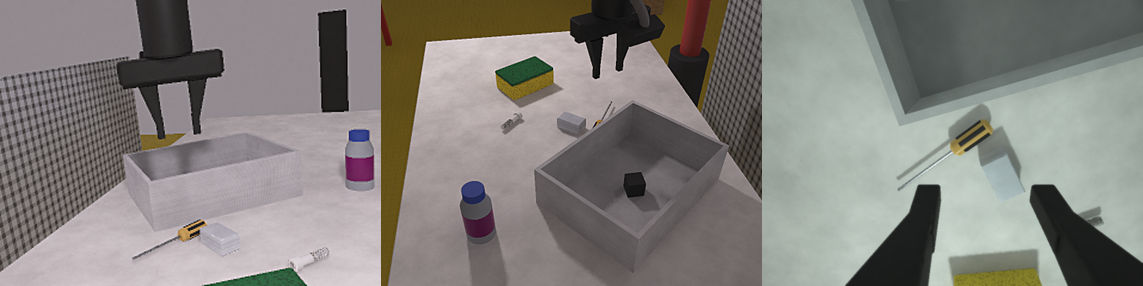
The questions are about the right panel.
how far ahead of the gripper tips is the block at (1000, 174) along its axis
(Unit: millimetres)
112mm
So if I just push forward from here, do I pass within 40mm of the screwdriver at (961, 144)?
yes
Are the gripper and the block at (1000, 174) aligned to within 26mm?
no
